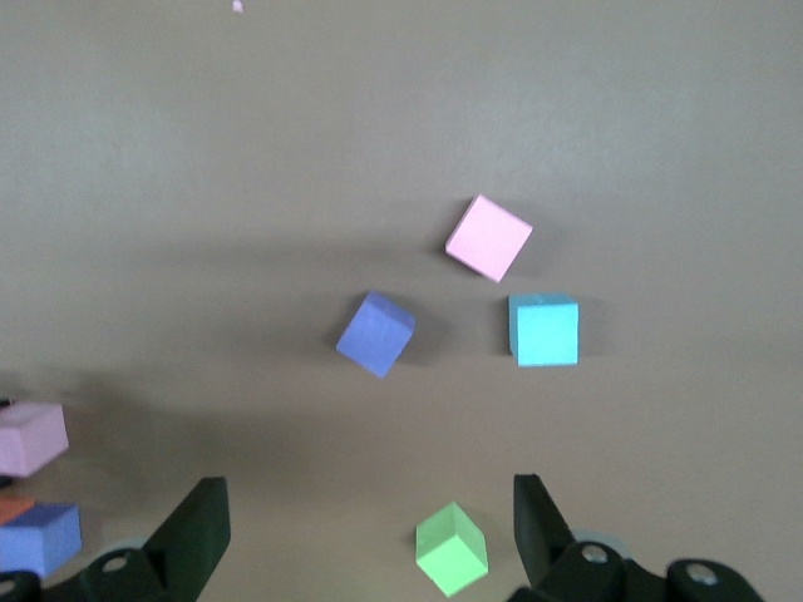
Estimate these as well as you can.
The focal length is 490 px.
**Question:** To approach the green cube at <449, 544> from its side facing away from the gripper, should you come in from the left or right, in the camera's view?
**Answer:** right

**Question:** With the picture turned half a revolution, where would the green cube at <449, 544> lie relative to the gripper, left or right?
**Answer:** left

